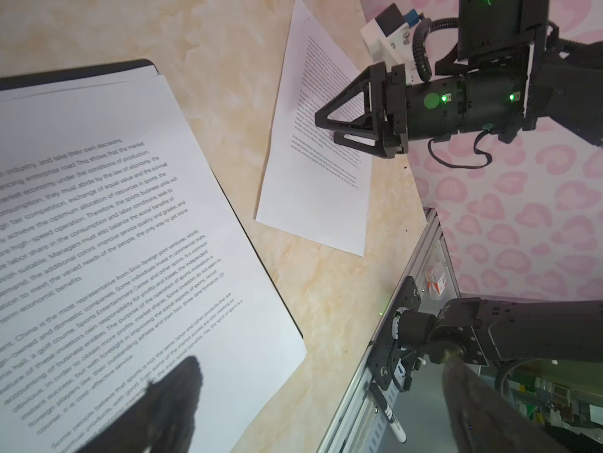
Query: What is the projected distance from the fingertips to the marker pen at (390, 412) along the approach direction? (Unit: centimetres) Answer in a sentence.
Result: To be level with the marker pen at (390, 412), the gripper must still advance 17.7 centimetres.
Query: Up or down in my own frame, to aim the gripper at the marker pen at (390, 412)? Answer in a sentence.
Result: In gripper coordinates, the vertical direction toward the marker pen at (390, 412) is down.
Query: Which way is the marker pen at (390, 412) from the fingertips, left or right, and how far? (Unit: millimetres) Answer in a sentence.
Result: I need to move sideways to line up with the marker pen at (390, 412), and the move is 117 millimetres to the right.
